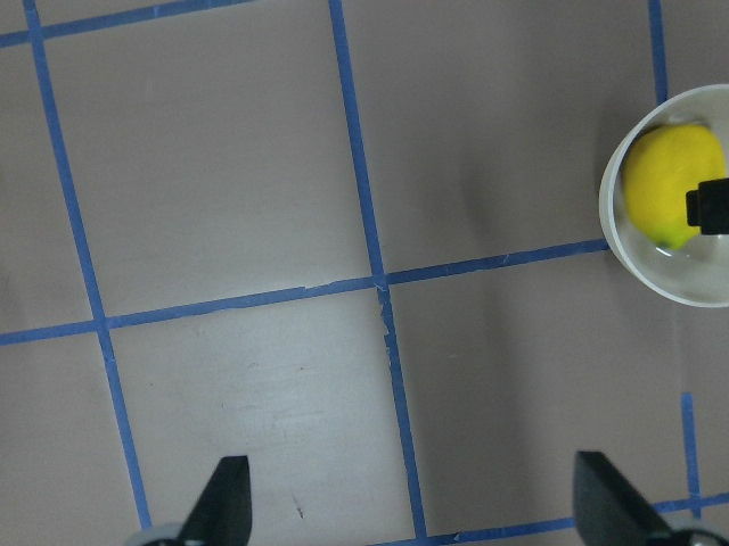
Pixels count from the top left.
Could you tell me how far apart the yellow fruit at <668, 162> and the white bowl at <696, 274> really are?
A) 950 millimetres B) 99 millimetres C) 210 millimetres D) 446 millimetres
B
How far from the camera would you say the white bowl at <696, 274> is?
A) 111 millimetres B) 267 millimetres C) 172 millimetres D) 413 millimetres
D
